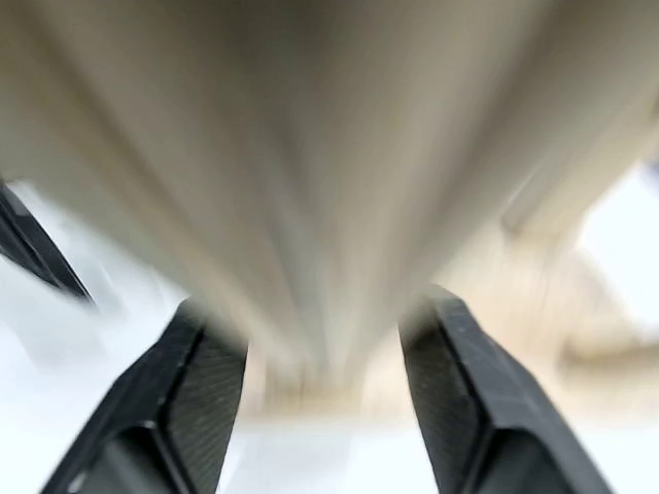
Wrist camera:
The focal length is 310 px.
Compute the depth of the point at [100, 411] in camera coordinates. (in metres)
Approx. 0.06 m.
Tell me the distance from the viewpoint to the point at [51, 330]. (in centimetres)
Approx. 16 cm.
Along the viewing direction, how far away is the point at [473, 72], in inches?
Approx. 2 in.
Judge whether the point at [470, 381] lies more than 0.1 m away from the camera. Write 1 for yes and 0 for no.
0
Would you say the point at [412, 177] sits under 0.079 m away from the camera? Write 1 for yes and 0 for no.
1
